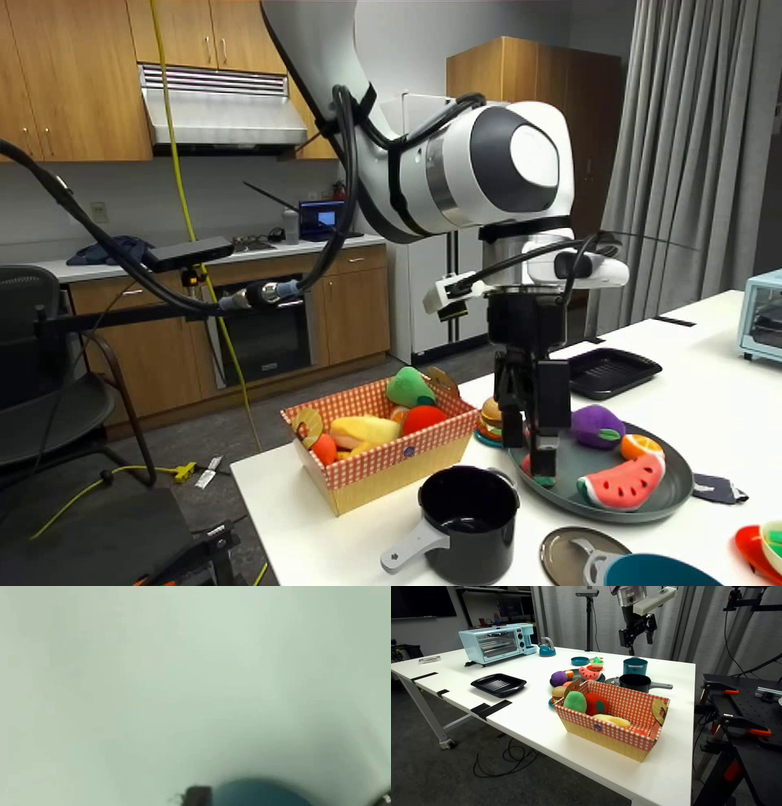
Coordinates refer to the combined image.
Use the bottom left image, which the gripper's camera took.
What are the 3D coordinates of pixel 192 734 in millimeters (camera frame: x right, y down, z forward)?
(-1, 26, 379)

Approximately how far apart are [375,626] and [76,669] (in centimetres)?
21.0

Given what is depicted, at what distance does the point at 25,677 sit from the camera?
1.400ft

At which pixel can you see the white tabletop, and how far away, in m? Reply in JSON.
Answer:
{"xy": [106, 672], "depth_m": 0.397}

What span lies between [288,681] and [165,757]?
0.106m

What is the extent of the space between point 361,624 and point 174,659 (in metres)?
0.125

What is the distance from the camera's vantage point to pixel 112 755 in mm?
409

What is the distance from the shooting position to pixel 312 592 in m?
0.327

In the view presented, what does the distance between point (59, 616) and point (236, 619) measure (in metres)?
0.132

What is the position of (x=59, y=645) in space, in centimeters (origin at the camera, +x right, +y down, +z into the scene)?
(-9.6, -3.5, 40.9)

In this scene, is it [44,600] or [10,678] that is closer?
[44,600]

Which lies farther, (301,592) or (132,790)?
(132,790)

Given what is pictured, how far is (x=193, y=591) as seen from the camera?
35.8cm

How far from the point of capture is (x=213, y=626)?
357 mm

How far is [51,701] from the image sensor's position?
1.383 ft

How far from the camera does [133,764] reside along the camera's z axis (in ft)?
1.323

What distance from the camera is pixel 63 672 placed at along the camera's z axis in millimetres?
412

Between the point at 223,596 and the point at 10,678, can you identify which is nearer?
the point at 223,596
